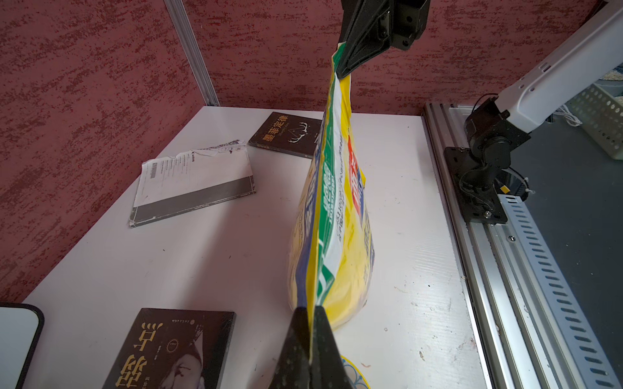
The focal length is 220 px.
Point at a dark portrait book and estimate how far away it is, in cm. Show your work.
Location: (176, 345)
Edge pixels: (121, 348), (228, 348)
Size in the image = 228 - 121 = 107 px
True size ≈ 15.0 cm
Depth = focal length · true size / size in the image = 220 · 15.0 / 107 = 30.8 cm
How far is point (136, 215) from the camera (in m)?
0.453
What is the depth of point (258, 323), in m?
0.323
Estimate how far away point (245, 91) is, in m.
0.766
